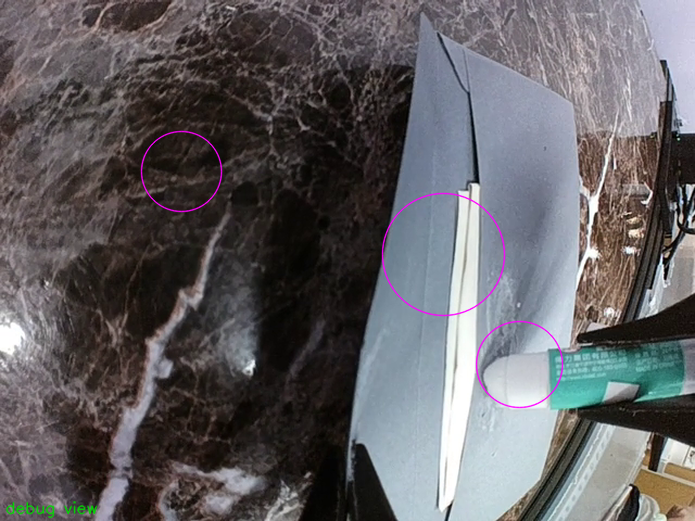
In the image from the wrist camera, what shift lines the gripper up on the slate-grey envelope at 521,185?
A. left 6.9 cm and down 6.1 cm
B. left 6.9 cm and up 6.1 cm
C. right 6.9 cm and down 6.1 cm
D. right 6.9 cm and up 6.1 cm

D. right 6.9 cm and up 6.1 cm

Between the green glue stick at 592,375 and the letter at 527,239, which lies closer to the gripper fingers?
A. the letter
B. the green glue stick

B. the green glue stick

